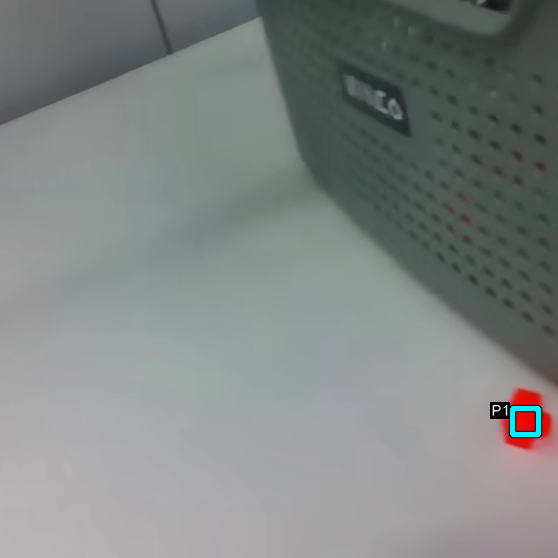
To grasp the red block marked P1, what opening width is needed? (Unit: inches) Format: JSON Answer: {"answer_in": 0.7}
